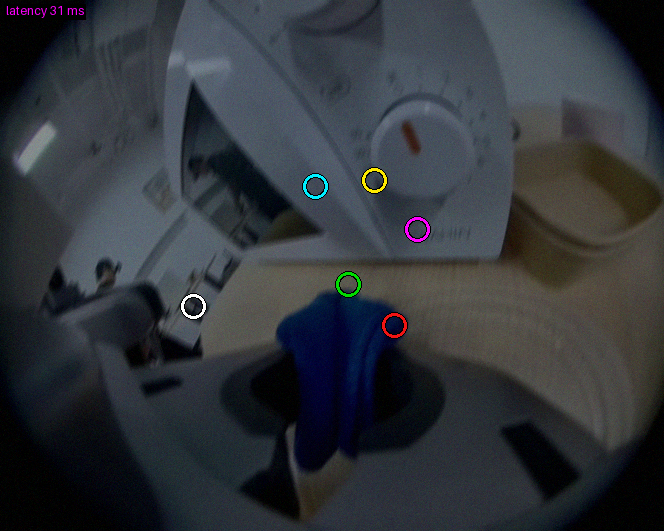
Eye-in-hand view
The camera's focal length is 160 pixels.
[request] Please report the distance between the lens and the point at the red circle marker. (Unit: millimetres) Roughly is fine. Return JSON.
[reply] {"value_mm": 68}
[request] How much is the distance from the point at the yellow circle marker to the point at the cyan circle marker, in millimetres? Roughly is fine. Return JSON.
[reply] {"value_mm": 32}
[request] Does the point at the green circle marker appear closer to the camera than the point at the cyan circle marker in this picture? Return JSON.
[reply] {"value": false}
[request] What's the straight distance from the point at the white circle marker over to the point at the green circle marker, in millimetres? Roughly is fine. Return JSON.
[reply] {"value_mm": 2268}
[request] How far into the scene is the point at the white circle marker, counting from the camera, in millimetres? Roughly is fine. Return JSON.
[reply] {"value_mm": 1503}
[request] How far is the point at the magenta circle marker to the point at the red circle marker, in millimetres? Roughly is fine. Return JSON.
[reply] {"value_mm": 61}
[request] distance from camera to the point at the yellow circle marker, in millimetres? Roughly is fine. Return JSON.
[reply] {"value_mm": 79}
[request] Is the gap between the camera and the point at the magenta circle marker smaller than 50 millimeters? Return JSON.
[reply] {"value": false}
